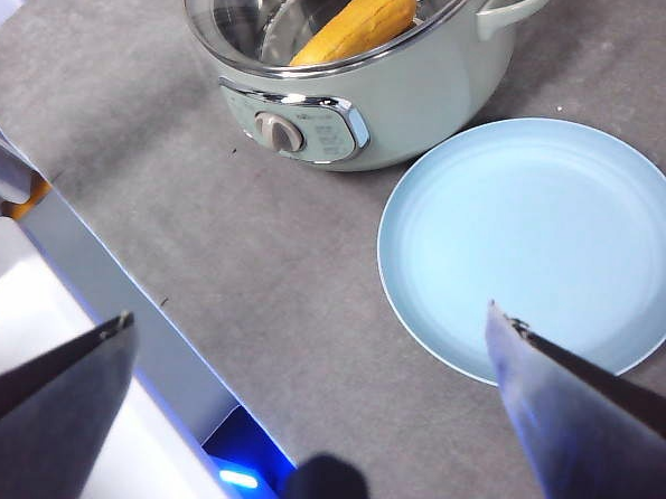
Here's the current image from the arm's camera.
**Question:** Look at the corn @ (x=381, y=12): is the lid @ (x=254, y=12) to its left or its right in the photo?
**Answer:** left

**Question:** Given that the light-blue plate @ (x=530, y=214) won't move, must the lid @ (x=254, y=12) go left or right to reach it?
**Answer:** right

**Question:** On screen, relative to the corn @ (x=381, y=12), is the light-blue plate @ (x=530, y=214) up or down?
**Answer:** down

**Question:** In the photo, which way is toward the lid @ (x=254, y=12) for the gripper, vertically speaking?
**Answer:** up

